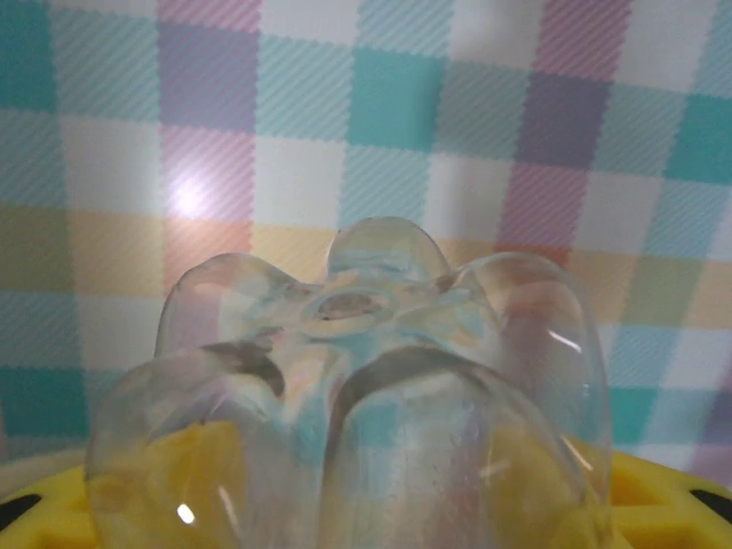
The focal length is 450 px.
**Question:** Depth estimate for the surface at (652, 442), please. Give it in centimetres.
**Answer:** I'd estimate 60.8 centimeters.

**Question:** distance from camera to the checked wall located at (344, 114), in centimetres?
**Answer:** Maybe 43.5 centimeters.

**Question:** Tell me the distance from the viewpoint to the surface at (470, 64). Give it in centimetres.
**Answer:** The depth is 43.3 centimeters.

**Question:** Calculate the distance from the surface at (62, 339) to the checked wall located at (344, 114). Give it in centimetres.
**Answer:** Looks like 37.5 centimeters.

**Question:** Estimate the distance that separates the surface at (470, 64) and the surface at (607, 208). Give it in centimetres.
**Answer:** Approximately 22.1 centimeters.

**Question:** Between the surface at (84, 331) and the surface at (26, 447), how far is it, in centimetres?
**Answer:** 16.5 centimeters

**Question:** the surface at (26, 447) further than 76 centimeters from cam
**Answer:** No

